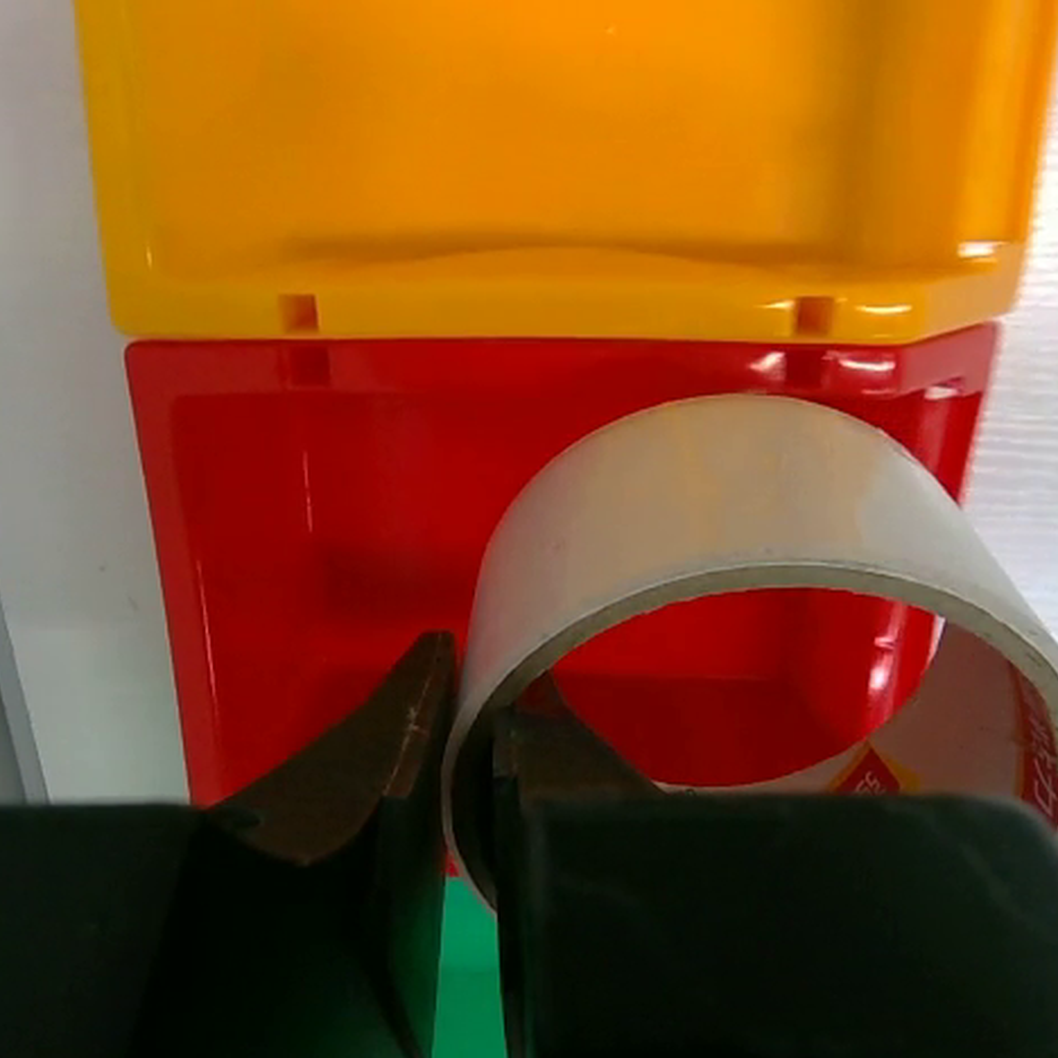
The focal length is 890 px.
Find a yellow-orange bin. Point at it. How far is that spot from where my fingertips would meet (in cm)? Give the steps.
Where the fingertips would meet: at (475, 652), depth ~ 14.9 cm
Yellow-orange bin: at (762, 170), depth ~ 21.0 cm
Ahead = object depth - fingertip depth = 21.0 - 14.9 = 6.1 cm
Right of the fingertips ~ 6.6 cm
Down from the fingertips ~ -10.8 cm
Distance = sqrt(ahead**2 + right**2 + down**2) = sqrt(6.1**2 + 6.6**2 + (-10.8)**2) = 14.1 cm
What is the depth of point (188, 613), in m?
0.181
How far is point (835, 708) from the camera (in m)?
0.235
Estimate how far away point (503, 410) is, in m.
0.238
